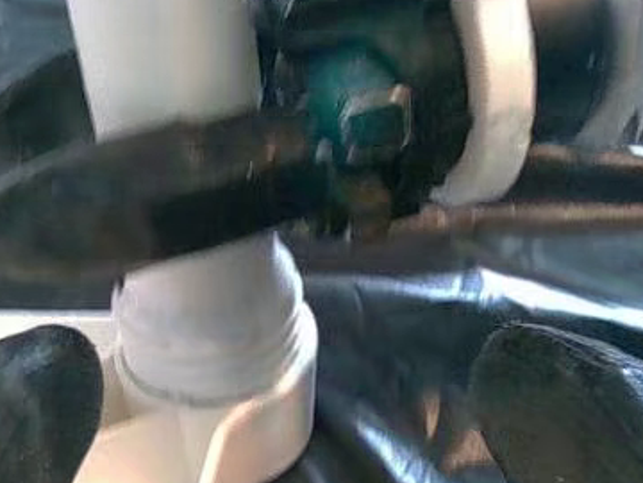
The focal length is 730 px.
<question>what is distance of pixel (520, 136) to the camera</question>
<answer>Maybe 15.1 cm.</answer>
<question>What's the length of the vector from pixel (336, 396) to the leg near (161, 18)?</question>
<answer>About 11.5 cm apart.</answer>
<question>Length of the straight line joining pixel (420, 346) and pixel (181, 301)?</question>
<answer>~8.7 cm</answer>
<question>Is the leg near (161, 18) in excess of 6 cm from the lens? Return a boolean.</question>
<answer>True</answer>
